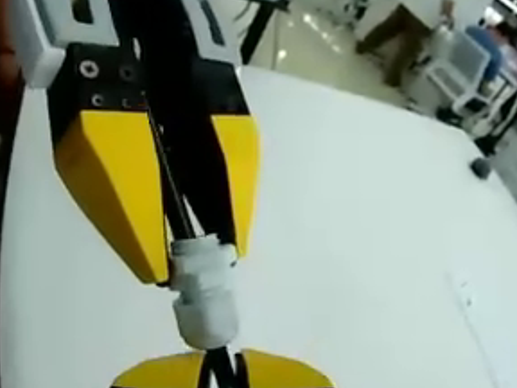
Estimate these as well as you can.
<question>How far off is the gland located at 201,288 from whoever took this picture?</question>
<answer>10.0 cm</answer>
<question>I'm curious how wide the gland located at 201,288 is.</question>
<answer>1.6 cm</answer>
